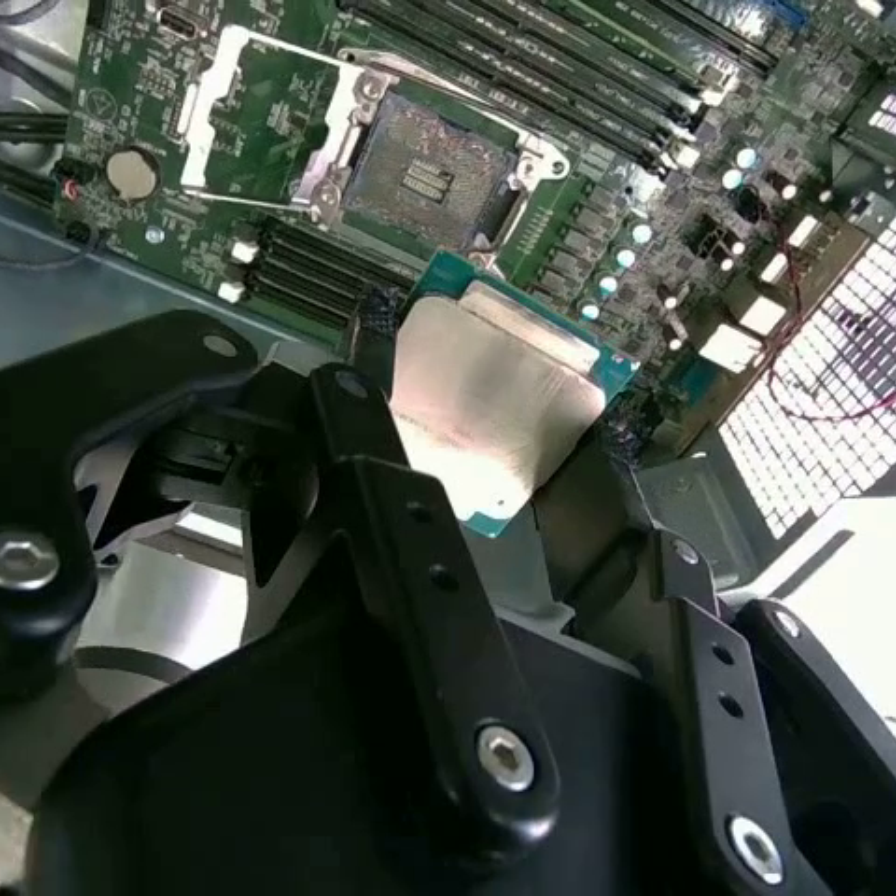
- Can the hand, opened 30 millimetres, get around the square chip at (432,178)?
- No.
